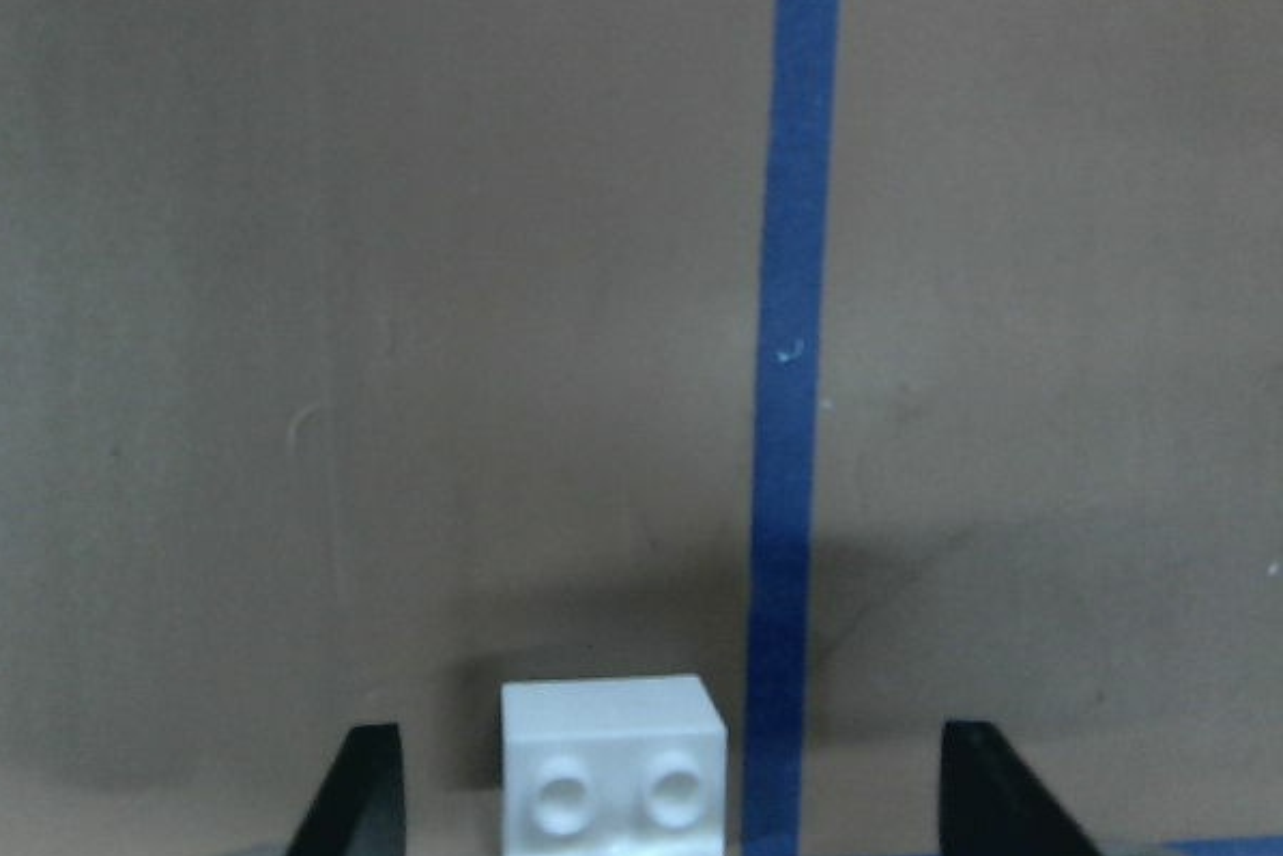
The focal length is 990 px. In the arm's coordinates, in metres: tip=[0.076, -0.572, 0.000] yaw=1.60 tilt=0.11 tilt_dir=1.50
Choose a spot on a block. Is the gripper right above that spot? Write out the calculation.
Block: pixel (611, 758)
Where the gripper would land: (678, 748)
Offset right in the picture: about -0.012 m
Offset up in the picture: about 0.004 m
Picture right, in the arm's axes = (cos(yaw), sin(yaw)) = (cos(1.60), sin(1.60)) = (-0.029, 1.000)
Picture up, in the arm's axes = (-sin(yaw), cos(yaw)) = (-1.000, -0.029)
Move = offset right * picture right + offset up * picture up = -0.012 * (-0.029, 1.000) + 0.004 * (-1.000, -0.029) = (-0.004, -0.012) m
Target = tip + move = (0.076, -0.572) + (-0.004, -0.012) = (0.072, -0.584) m
Length of the move = sqrt((-0.004)^2 + (-0.012)^2) = 0.013 m
Lined up (within 0.02 m)? 0.013 < 0.02, so yes
